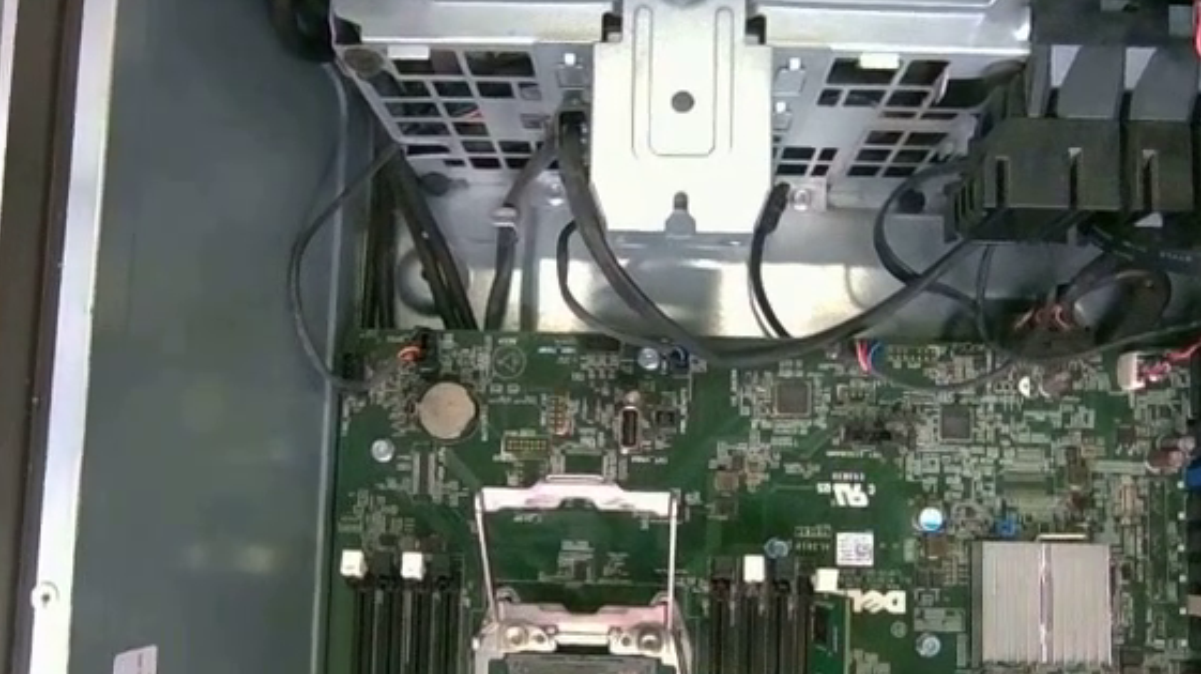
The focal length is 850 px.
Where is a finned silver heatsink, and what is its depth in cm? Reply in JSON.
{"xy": [1041, 593], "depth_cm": 28.7}
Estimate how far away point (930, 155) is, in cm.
29.4
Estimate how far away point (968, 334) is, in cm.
31.5
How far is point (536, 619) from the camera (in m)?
0.29
